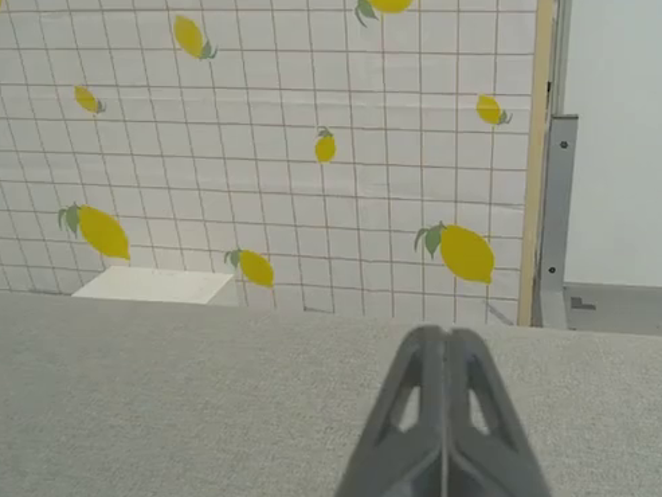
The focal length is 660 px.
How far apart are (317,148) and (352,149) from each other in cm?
5.3

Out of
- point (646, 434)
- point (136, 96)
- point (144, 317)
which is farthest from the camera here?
point (136, 96)

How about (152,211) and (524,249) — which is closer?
(524,249)

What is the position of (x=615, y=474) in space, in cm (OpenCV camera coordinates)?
(14.1, 11.3, 30.9)

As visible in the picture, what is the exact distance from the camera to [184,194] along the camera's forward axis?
3.610ft

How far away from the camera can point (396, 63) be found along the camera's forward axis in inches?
36.11

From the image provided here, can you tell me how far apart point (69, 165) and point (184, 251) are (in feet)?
0.739

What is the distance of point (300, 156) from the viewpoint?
1.014 m

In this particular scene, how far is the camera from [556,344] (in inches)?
17.47

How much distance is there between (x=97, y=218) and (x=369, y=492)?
116.2 cm

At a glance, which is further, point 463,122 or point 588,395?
point 463,122

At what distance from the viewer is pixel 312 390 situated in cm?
40.5

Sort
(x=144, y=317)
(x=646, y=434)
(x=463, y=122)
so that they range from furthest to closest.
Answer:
(x=463, y=122)
(x=144, y=317)
(x=646, y=434)

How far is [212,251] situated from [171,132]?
7.89 inches

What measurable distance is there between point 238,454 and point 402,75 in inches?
26.91

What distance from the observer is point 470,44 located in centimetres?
87.9

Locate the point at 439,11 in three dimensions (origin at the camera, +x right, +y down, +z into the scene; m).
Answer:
(0.144, -0.310, 0.876)

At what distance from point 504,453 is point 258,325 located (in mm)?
430

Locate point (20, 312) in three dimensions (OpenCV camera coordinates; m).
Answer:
(-0.240, 0.051, 0.549)

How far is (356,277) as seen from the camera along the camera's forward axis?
106.9cm

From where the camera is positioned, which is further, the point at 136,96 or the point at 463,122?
the point at 136,96

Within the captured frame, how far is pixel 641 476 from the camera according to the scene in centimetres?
30.6

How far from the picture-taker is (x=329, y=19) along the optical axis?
922 mm
